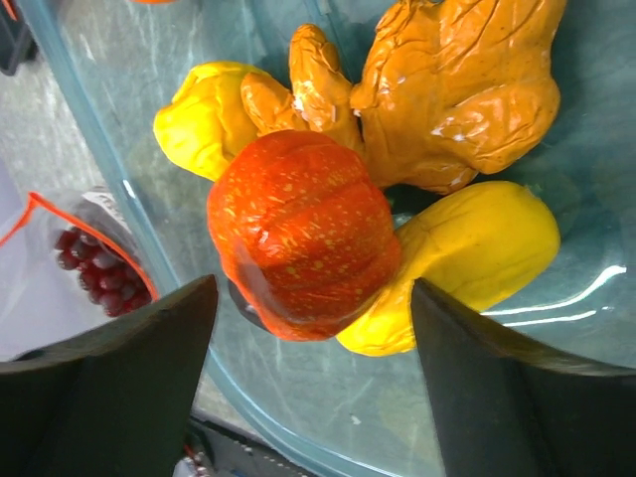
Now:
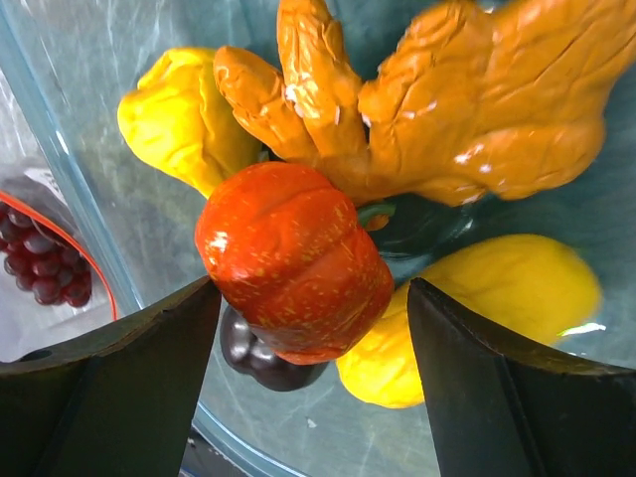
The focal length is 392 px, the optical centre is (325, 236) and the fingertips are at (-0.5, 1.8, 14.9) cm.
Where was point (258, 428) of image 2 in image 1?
[307, 430]
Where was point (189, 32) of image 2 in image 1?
[216, 53]
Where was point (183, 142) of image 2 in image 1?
[205, 143]
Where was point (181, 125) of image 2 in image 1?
[202, 127]
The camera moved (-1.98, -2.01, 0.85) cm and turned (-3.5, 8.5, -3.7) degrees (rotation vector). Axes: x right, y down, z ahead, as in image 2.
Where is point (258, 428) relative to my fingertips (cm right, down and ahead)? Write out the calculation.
In image 1: (307, 430)
Lens distortion: small
Without the rotation = (307, 430) rotated by (3.5, -8.5, 3.7) degrees = (237, 401)
Shift in y = 401 - 428 = -27 px
Pixels from centre = 401 - 236 = 165 px
Depth = (focal length * move down - pixels from centre * move ahead) / shift = (392 * (-2.01) - 165 * 0.85) / (-27) = (-787.92 - 140.25) / (-27) = -928.17 / (-27) = 34.4 cm
Right of the camera: about -5.9 cm
Down from the camera: about 17.0 cm
Offset = (right, down, depth) - fingertips = (-5.9, 17.0, 34.4) - (-0.5, 1.8, 14.9) = (-5.4, 15.2, 19.5) cm
Between the fingers? no
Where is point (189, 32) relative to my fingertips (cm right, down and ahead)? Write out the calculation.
In image 1: (216, 53)
Lens distortion: small
Without the rotation = (216, 53) rotated by (3.5, -8.5, 3.7) degrees = (160, 3)
Shift in x = 160 - 189 = -29 px
Pixels from centre = 160 - 325 = -165 px
Depth = (focal length * move right - pixels from centre * move ahead) / shift = (392 * (-1.98) - (-165) * 0.85) / (-29) = (-776.16 - (-140.25)) / (-29) = -635.91 / (-29) = 21.9 cm
Right of the camera: about -7.7 cm
Down from the camera: about -11.6 cm
Offset = (right, down, depth) - fingertips = (-7.7, -11.6, 21.9) - (-0.5, 1.8, 14.9) = (-7.2, -13.4, 7.0) cm
Between the fingers? no
